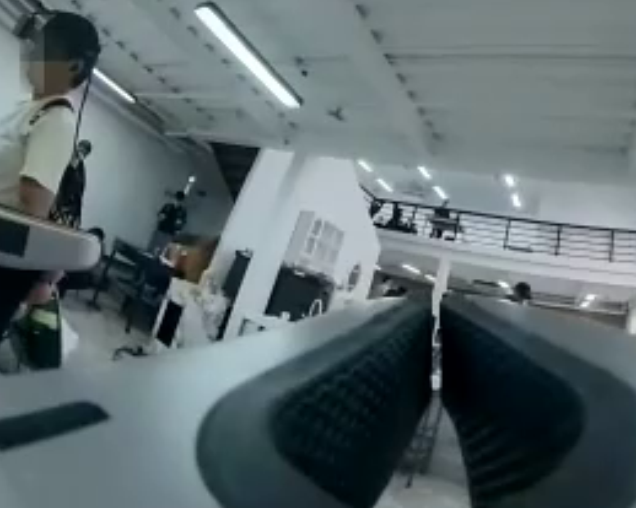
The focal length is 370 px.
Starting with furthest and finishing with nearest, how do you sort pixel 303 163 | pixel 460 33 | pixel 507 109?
pixel 303 163 → pixel 507 109 → pixel 460 33

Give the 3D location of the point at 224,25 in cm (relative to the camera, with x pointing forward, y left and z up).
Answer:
(226.6, 72.8, 147.6)

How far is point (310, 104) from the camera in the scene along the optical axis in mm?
3775

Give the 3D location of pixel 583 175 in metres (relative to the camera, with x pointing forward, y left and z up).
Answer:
(2.648, -2.286, 0.553)

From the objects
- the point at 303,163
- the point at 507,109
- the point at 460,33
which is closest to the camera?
the point at 460,33

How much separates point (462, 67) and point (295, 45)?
1.410 metres

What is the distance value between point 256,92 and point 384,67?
6.789 feet

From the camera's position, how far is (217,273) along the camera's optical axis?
15.252ft

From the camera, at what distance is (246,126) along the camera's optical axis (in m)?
4.980

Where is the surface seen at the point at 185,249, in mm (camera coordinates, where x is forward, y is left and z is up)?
(4897, 1650, 13)

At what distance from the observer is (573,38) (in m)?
1.494

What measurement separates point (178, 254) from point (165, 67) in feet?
7.430

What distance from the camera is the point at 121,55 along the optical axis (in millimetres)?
4334

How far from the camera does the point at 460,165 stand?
11.007 ft

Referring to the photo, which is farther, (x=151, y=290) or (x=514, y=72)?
(x=151, y=290)

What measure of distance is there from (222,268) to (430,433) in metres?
2.890

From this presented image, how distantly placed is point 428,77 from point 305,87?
1.397 m

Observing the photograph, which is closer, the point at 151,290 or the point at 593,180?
the point at 593,180

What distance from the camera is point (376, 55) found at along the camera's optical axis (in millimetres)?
2338

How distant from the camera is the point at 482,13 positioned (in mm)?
1635

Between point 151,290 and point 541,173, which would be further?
point 151,290

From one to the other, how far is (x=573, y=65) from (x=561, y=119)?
2.322 feet

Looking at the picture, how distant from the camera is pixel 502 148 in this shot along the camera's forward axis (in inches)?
122.34
